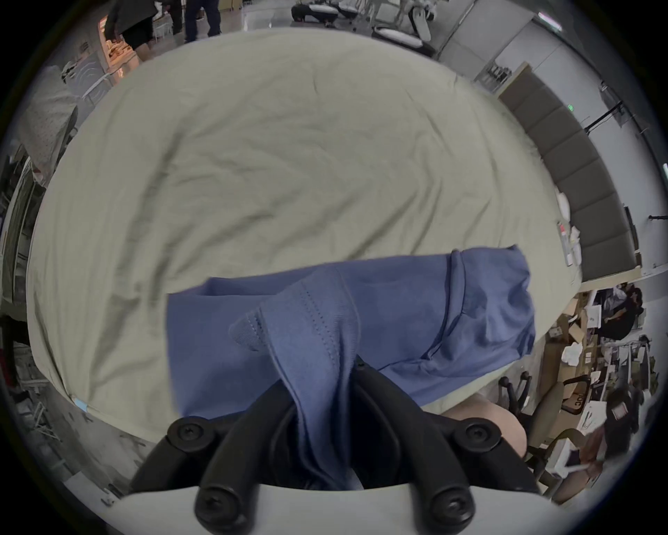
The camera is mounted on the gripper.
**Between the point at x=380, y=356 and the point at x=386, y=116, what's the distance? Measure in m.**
I get 0.336 meters.

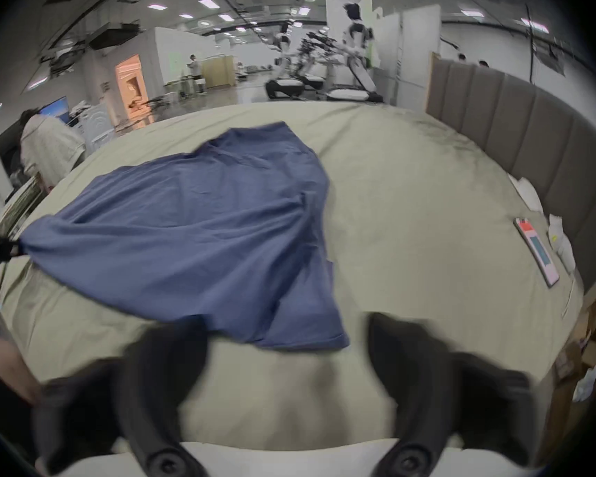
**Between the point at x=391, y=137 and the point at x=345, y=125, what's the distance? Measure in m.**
I get 0.137 meters.

